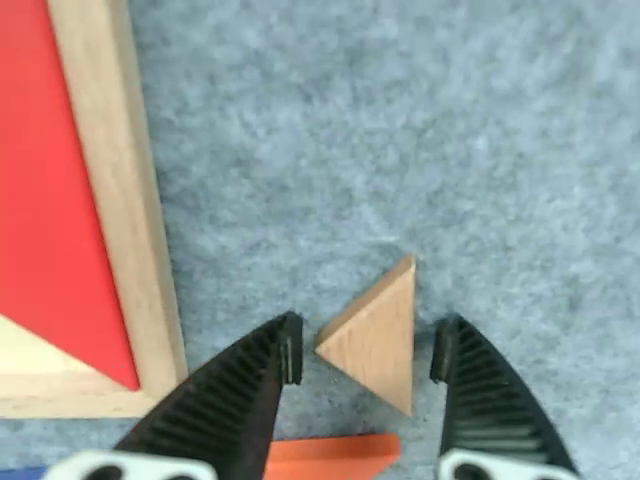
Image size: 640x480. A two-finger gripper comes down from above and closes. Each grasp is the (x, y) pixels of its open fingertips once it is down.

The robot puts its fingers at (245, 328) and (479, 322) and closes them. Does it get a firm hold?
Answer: Yes

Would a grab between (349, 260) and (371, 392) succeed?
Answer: No

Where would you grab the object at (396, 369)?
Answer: [[256, 335], [470, 340]]

